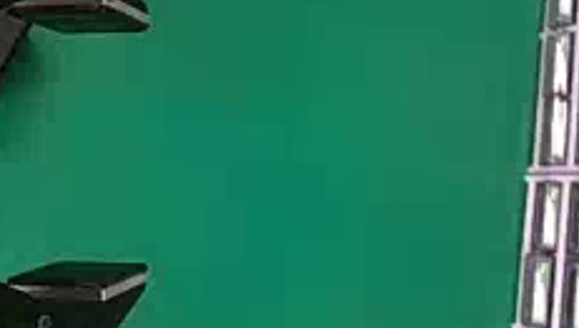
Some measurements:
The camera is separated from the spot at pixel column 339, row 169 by 442 mm.
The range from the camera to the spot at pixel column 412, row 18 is 487 mm.
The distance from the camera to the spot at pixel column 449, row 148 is 508 mm.
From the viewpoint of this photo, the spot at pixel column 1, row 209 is 331 mm away.
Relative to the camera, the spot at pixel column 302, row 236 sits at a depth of 424 mm.
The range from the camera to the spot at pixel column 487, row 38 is 541 mm.
